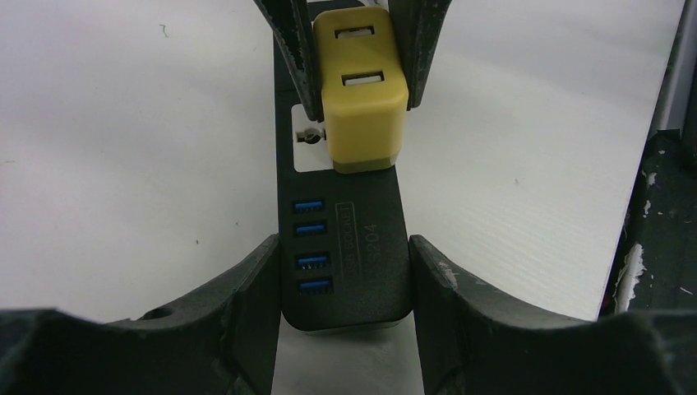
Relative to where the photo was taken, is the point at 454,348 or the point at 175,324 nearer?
the point at 175,324

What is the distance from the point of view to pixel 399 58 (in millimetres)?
107

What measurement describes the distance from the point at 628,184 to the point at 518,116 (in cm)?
6.5

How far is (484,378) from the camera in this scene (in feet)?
0.220

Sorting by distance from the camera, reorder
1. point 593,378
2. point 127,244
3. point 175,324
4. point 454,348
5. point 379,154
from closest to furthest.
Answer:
point 593,378
point 175,324
point 454,348
point 379,154
point 127,244

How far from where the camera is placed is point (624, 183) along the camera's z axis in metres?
0.180

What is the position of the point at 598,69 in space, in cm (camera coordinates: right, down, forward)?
(15.4, -8.1, 22.1)

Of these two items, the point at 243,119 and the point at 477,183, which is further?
the point at 243,119

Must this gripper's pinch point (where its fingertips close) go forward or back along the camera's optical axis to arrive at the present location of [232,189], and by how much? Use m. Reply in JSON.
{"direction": "forward", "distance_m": 0.036}

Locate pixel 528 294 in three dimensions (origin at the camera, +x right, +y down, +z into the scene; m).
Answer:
(0.076, 0.042, 0.155)

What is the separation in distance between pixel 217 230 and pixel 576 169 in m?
0.187

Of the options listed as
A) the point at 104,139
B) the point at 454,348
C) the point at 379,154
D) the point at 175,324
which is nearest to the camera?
the point at 175,324

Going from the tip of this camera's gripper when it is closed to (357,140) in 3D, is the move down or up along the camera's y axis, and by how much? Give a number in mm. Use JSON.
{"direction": "up", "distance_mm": 38}

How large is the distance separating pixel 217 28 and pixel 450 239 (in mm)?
217

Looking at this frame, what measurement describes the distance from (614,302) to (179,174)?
218 millimetres

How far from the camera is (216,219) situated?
0.581 feet

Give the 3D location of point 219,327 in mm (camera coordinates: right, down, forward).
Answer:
(-27, 26, 71)

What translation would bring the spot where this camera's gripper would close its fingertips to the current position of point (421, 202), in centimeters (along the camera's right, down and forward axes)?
(3.5, -1.7, 2.9)

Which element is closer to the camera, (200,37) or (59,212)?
(59,212)

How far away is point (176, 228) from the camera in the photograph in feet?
0.575

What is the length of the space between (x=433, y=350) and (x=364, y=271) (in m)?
0.035

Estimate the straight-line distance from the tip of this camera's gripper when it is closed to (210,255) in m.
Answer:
0.069

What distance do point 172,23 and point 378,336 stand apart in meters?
0.257

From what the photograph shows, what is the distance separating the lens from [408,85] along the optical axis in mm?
109

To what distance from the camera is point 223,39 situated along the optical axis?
0.804ft

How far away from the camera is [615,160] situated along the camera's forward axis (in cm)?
18.8

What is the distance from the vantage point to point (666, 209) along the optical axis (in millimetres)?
171
